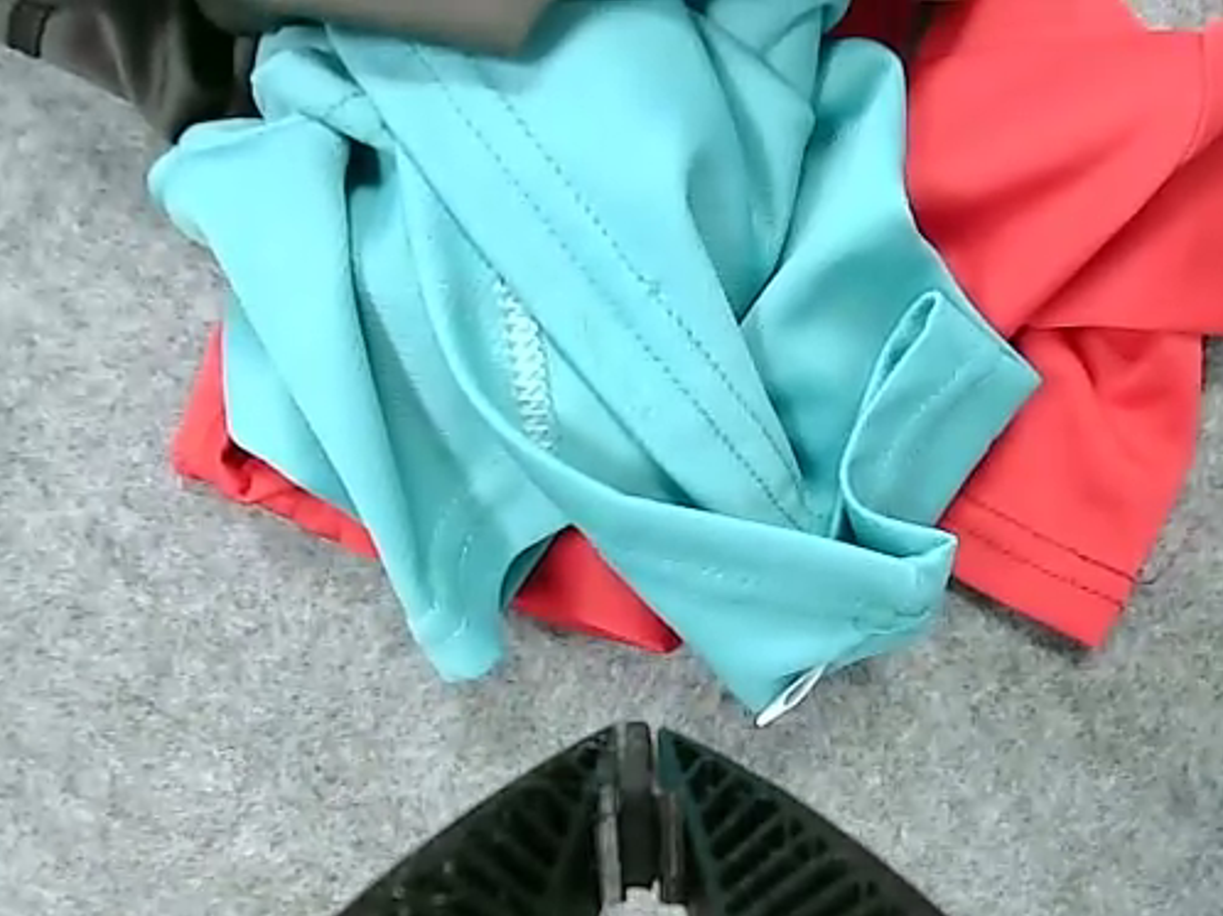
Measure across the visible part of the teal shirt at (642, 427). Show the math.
Actual size ≈ 12.2 cm
Opposite edges: (482, 58), (763, 704)
Apparent size = sqrt((763 - 482)^2 + (704 - 58)^2) = 704 px
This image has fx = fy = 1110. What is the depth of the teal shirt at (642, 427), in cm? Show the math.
Depth = focal length * actual size / apparent size = 1110 * 12.2 / 704 = 19.2 cm
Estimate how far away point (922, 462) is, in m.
0.221
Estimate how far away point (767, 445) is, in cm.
20.1
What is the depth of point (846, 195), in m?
0.194
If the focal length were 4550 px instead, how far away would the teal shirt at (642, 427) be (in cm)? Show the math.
Depth = focal length * actual size / apparent size = 4550 * 12.2 / 704 = 78.8 cm
